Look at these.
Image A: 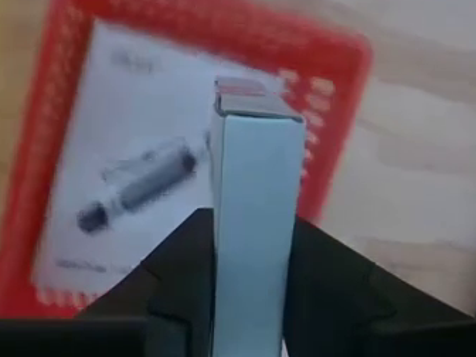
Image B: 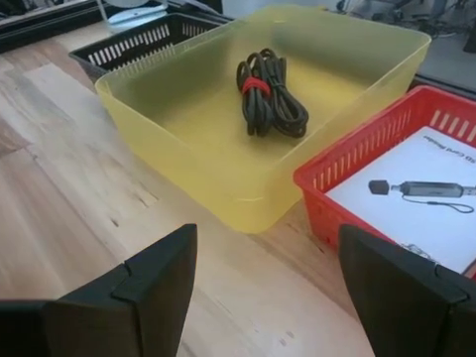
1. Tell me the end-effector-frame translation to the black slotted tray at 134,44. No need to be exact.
6 inches left, 3 inches up, 13 inches forward
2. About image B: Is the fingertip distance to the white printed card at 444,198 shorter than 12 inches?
yes
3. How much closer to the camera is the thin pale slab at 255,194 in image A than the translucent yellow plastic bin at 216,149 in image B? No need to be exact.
9 inches
